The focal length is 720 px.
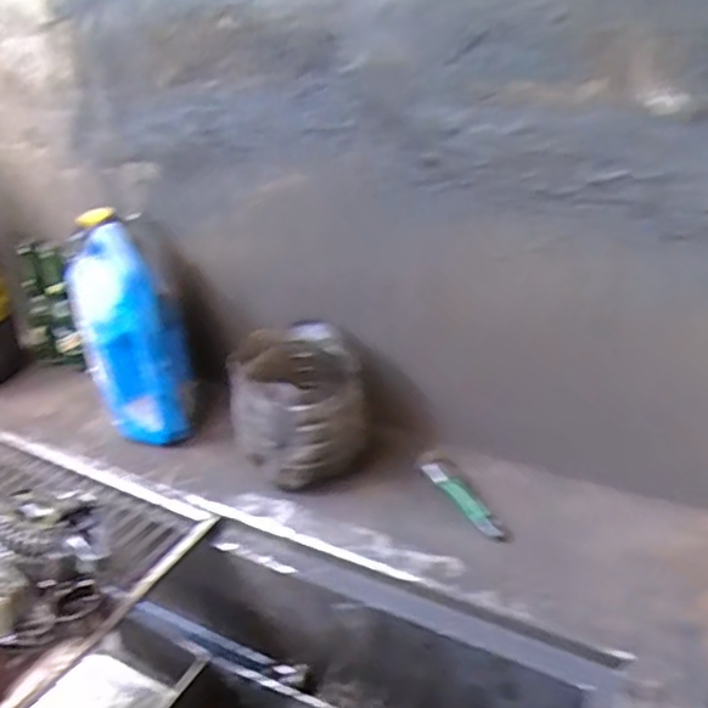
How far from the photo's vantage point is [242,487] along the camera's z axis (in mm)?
933

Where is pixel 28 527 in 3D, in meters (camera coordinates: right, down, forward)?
(-0.347, 0.185, 0.766)

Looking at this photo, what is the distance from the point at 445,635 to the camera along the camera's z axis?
74.6 centimetres

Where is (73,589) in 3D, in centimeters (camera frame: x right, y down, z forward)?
(-30.2, 25.4, 77.5)

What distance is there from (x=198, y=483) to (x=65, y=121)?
1.799 ft

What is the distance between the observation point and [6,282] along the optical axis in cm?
113.6

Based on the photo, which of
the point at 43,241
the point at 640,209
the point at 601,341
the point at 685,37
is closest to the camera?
the point at 685,37

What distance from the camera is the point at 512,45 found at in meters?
0.700

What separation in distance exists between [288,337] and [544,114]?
42.7 centimetres

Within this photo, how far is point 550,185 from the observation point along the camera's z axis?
2.435 ft

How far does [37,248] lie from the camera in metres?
1.126

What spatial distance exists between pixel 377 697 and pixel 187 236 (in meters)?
0.652

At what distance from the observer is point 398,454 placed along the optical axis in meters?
0.932

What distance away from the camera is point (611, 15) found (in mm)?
648

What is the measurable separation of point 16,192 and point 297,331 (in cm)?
54.4

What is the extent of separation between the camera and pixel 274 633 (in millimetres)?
898

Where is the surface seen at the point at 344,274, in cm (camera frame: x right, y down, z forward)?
(-1.2, -10.2, 91.7)

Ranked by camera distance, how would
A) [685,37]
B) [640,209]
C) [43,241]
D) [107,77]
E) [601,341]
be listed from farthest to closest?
[43,241] → [107,77] → [601,341] → [640,209] → [685,37]

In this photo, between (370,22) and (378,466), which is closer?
(370,22)

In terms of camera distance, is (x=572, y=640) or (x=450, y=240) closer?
(x=572, y=640)

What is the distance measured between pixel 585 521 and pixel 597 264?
29.1 centimetres

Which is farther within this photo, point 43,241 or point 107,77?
point 43,241

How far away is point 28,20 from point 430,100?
0.615m
